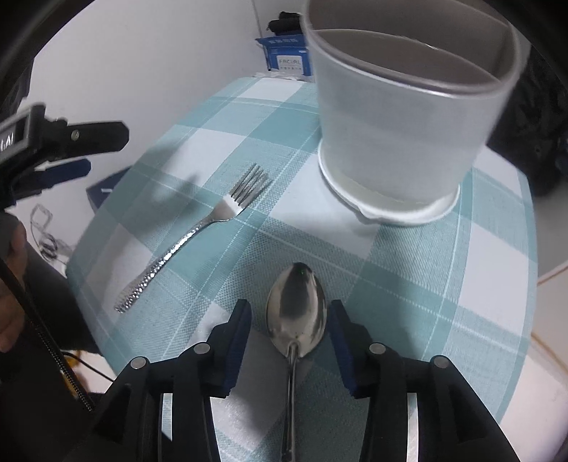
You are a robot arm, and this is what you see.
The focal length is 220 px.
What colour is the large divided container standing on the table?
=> The large divided container is white.
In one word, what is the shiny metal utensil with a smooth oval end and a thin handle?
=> Spoon
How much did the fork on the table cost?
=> I can't tell from the photo how much the fork cost.
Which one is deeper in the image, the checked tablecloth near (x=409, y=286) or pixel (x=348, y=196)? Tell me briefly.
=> The more distant is pixel (x=348, y=196).
